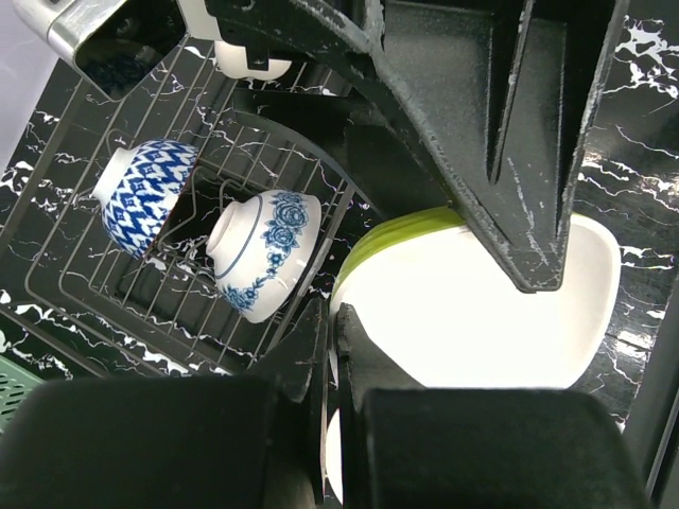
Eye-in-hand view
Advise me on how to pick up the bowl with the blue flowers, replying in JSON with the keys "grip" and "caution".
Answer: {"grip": "Pinch the rim gently, with one finger inside and one outside, then lift it clear of the wires.", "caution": "Avoid squeezing hard or knocking it against the rack or its neighbour, as it may chip."}
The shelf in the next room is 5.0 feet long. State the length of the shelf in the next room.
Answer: 5.0 feet
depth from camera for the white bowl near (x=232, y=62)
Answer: 409 millimeters
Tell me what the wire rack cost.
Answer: I can't tell what the rack cost from a photo.
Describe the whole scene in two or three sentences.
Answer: A wire rack holding bowls with blue patterns sits on a black surface with white marble-like veins. Dark gripper parts reach across the view, next to a large white piece of tableware with a lime-green edge. Part of a green item with holes shows at the left edge.
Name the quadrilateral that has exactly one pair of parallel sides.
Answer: A trapezoid (trapezium in British English)
